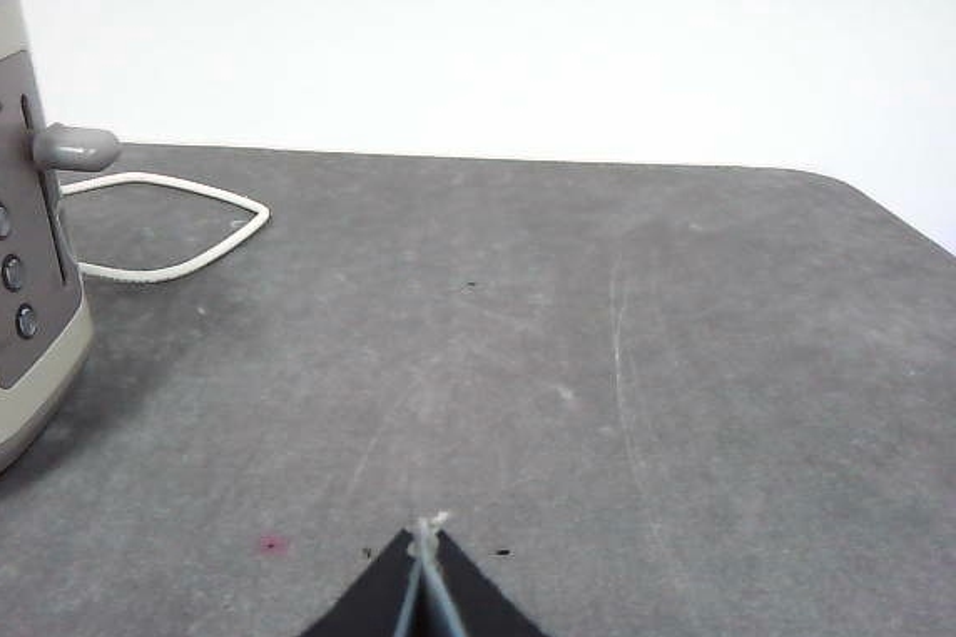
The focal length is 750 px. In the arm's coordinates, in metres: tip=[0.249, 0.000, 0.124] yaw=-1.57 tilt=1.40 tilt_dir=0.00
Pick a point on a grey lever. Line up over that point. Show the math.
Grey lever: at (59, 146)
Where the gripper would land: below the image
Error right in the image: about -0.145 m
Error up in the image: about 0.198 m
Image right, in the arm's axes = (cos(yaw), sin(yaw)) = (cos(-1.57), sin(-1.57)) = (0.001, -1.000)
Image up, in the arm's axes = (-sin(yaw), cos(yaw)) = (1.000, 0.001)
Move = error right * image right + error up * image up = -0.145 * (0.001, -1.000) + 0.198 * (1.000, 0.001) = (0.198, 0.145) m
Target = tip + move = (0.249, 0.000) + (0.198, 0.145) = (0.447, 0.145) m
Length of the move = sqrt(0.198^2 + 0.145^2) = 0.245 m
Lined up before moving (within 0.02 m)? 0.245 >= 0.02, so no
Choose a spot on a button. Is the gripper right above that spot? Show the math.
Button: at (25, 316)
Where the gripper would land: below the image
Error right in the image: about -0.157 m
Error up in the image: about 0.169 m
Image right, in the arm's axes = (cos(yaw), sin(yaw)) = (cos(-1.57), sin(-1.57)) = (0.001, -1.000)
Image up, in the arm's axes = (-sin(yaw), cos(yaw)) = (1.000, 0.001)
Move = error right * image right + error up * image up = -0.157 * (0.001, -1.000) + 0.169 * (1.000, 0.001) = (0.169, 0.157) m
Target = tip + move = (0.249, 0.000) + (0.169, 0.157) = (0.418, 0.157) m
Length of the move = sqrt(0.169^2 + 0.157^2) = 0.231 m
Lined up (within 0.02 m)? 0.231 >= 0.02, so no
